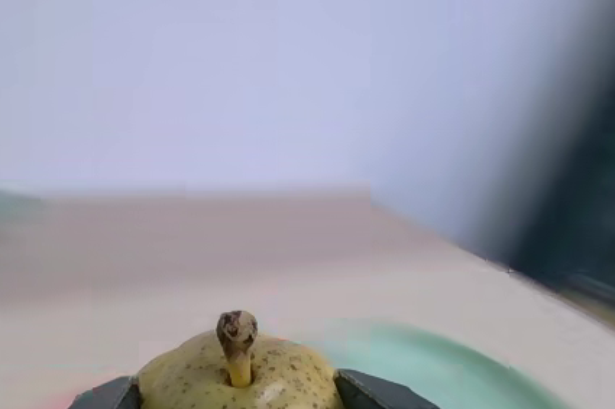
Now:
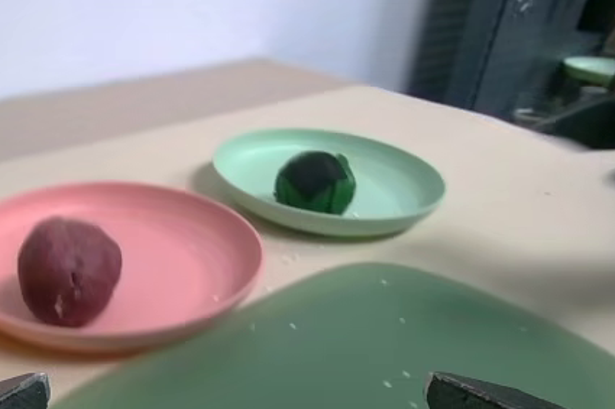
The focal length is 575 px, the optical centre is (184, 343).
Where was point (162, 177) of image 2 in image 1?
hidden
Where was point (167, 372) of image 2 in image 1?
out of view
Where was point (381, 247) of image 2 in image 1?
out of view
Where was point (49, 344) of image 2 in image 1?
out of view
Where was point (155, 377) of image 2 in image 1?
out of view
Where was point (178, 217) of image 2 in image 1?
out of view
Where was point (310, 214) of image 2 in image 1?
out of view
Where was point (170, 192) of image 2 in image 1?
out of view
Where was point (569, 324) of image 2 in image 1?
out of view
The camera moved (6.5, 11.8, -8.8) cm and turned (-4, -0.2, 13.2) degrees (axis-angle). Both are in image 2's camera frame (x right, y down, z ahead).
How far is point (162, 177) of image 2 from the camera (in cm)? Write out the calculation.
In image 1: hidden, so can't triangulate
Estimated depth ≈ 50.9 cm
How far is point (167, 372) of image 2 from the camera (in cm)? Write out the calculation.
In image 1: out of view, so can't triangulate
Estimated depth ≈ 28.8 cm
